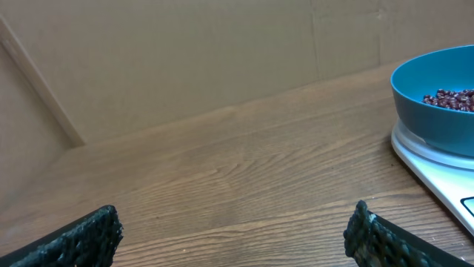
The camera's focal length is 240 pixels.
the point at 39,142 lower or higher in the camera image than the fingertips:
higher
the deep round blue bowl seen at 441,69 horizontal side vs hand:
right
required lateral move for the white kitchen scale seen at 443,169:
right
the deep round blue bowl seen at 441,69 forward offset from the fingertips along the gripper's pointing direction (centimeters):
25
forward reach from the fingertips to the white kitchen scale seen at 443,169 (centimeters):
14
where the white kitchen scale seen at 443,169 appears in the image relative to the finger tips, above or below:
above
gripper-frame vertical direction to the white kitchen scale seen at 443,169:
down
